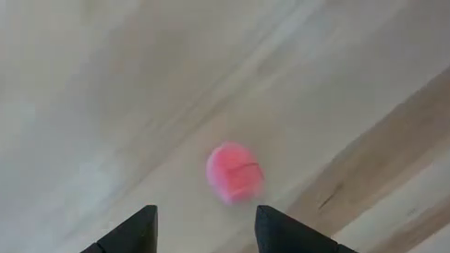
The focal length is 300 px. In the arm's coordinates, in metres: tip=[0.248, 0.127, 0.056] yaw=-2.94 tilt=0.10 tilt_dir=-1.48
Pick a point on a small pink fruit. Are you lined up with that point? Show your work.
Small pink fruit: pixel (234, 173)
Where the gripper would land: (200, 165)
Error right in the picture ~ 0.021 m
Error up in the picture ~ -0.003 m
Picture right, in the arm's axes = (cos(yaw), sin(yaw)) = (cos(-2.94), sin(-2.94)) = (-0.980, -0.200)
Picture up, in the arm's axes = (-sin(yaw), cos(yaw)) = (0.200, -0.980)
Move = error right * picture right + error up * picture up = 0.021 * (-0.980, -0.200) + (-0.003) * (0.200, -0.980) = (-0.021, -0.001) m
New position = tip + move = (0.248, 0.127) + (-0.021, -0.001) = (0.227, 0.126) m
Distance to move = sqrt((-0.021)**2 + (-0.001)**2) = 0.021 m
Lined up (within 0.02 m)? 0.021 >= 0.02, so no
